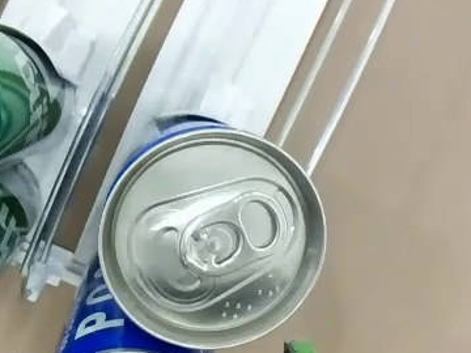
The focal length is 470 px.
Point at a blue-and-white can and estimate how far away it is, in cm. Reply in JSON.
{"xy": [213, 230], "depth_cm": 10.2}
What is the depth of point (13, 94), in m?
0.114
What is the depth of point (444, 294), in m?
0.280
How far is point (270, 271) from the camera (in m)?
0.107
